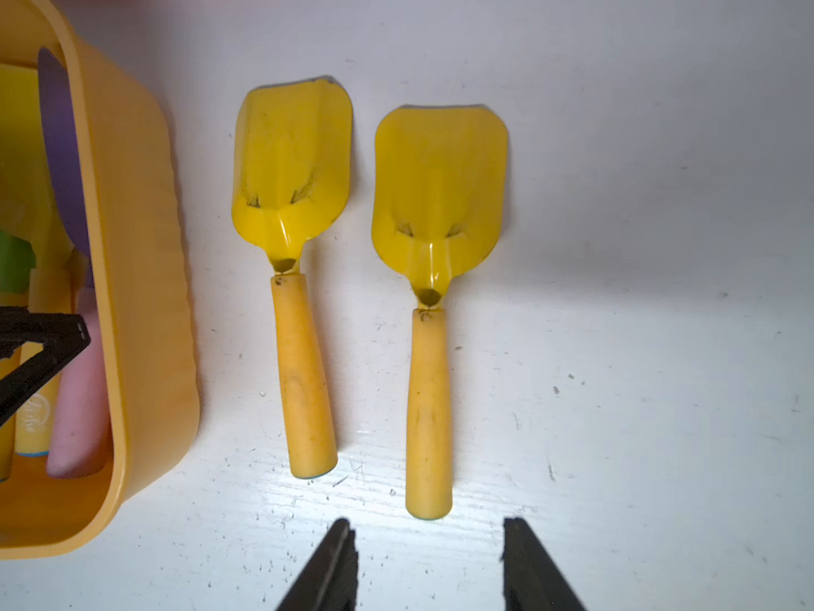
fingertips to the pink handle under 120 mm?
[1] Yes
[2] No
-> 2
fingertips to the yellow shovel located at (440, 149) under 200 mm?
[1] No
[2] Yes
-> 2
